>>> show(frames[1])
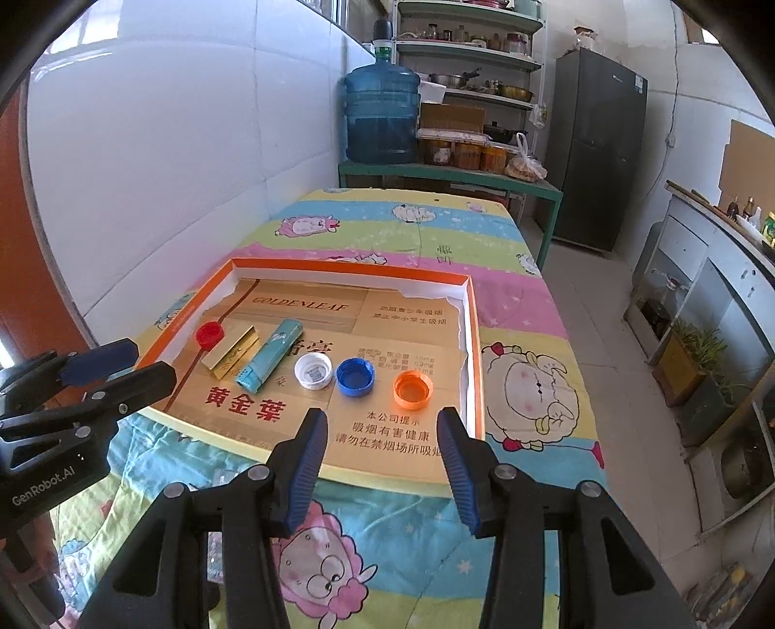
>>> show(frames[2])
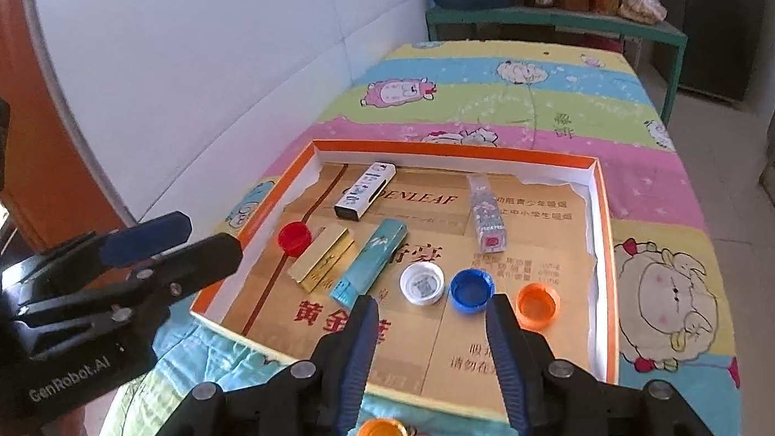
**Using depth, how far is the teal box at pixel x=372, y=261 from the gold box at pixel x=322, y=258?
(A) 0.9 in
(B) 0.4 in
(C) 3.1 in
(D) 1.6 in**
D

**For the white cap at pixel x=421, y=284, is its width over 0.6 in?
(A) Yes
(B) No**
A

